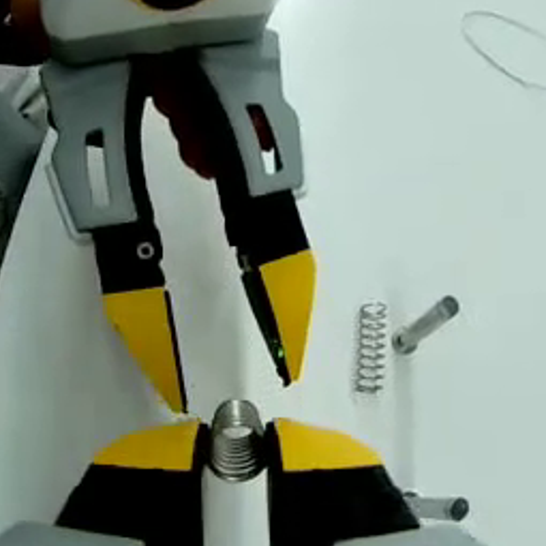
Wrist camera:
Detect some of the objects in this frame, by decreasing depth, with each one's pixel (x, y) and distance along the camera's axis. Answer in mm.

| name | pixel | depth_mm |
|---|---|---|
| metal cylinder | [407, 339] | 237 |
| metal cylinder | [427, 508] | 165 |
| metal cylinder | [236, 442] | 111 |

